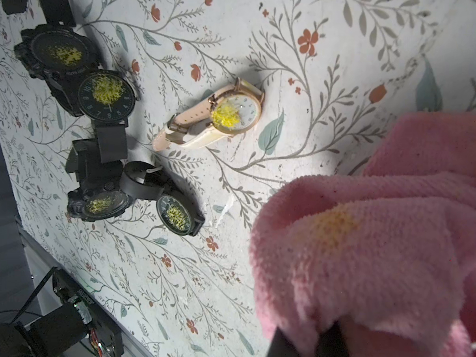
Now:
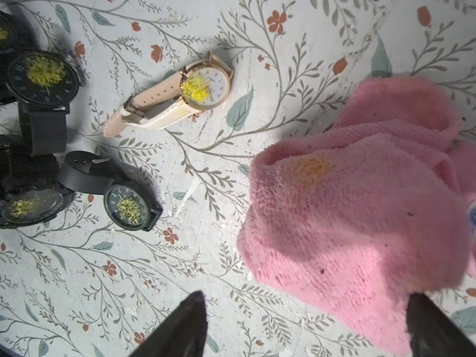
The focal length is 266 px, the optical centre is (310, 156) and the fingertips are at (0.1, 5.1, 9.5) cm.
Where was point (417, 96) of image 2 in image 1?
[474, 138]
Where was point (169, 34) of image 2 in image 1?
[206, 54]
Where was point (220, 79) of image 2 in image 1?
[249, 103]
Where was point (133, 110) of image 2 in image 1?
[176, 127]
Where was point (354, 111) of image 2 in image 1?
[392, 150]
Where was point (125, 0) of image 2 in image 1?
[167, 21]
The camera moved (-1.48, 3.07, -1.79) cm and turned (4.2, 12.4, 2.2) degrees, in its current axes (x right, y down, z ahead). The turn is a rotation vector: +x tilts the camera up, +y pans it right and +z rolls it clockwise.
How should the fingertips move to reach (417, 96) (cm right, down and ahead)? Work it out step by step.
In image 1: (474, 138)
Lens distortion: small
With the camera's turn undone = (474, 138) rotated by (-4.2, -12.4, -2.2) degrees = (402, 154)
Disparity in y = 154 − 96 = 58 px
Pixels from centre = 154 − 156 = -2 px
Depth = (focal length × move down − pixels from centre × move ahead) / disparity = (266 × 3.07 − (-2) × (-1.79)) / 58 = (816.62 − 3.58) / 58 = 813.04 / 58 = 14.0 cm
Right of the camera ≈ 5.7 cm
Down from the camera ≈ -3.0 cm
Offset = (right, down, depth) − fingertips = (5.7, -3.0, 14.0) − (0.1, 5.1, 9.5) = (5.6, -8.1, 4.5) cm
Between the fingers? no
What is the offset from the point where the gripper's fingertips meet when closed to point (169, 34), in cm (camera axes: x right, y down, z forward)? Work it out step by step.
In image 1: (206, 54)
Lens distortion: small
With the camera's turn undone = (206, 54) rotated by (-4.2, -12.4, -2.2) degrees = (132, 71)
Disparity in x = 132 − 169 = -37 px
Pixels from centre = 132 − 310 = -178 px
Depth = (focal length × move right − pixels from centre × move ahead) / disparity = (266 × (-1.48) − (-178) × (-1.79)) / (-37) = (-393.68 − 318.62) / (-37) = -712.3 / (-37) = 19.3 cm
Right of the camera ≈ -10.2 cm
Down from the camera ≈ -8.2 cm
Offset = (right, down, depth) − fingertips = (-10.2, -8.2, 19.3) − (0.1, 5.1, 9.5) = (-10.3, -13.3, 9.8) cm
Between the fingers? no
